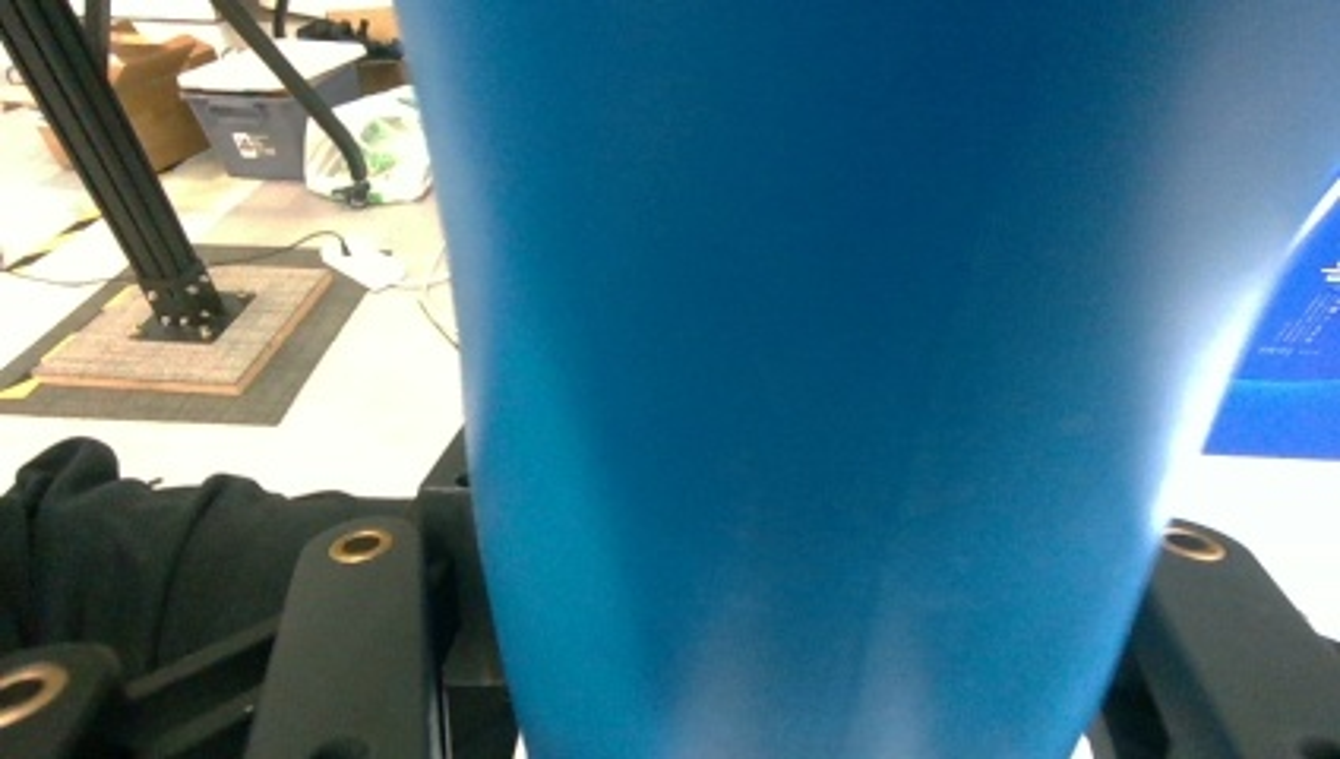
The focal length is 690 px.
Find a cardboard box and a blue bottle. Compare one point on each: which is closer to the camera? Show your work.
Cardboard box: pixel (146, 64), depth ≈ 228.3 cm
Blue bottle: pixel (867, 238), depth ≈ 4.0 cm
Depths: 4.0 < 228.3
Closer to the camera: blue bottle
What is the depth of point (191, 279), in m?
1.522
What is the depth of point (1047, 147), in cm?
3.8
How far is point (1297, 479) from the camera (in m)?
0.283
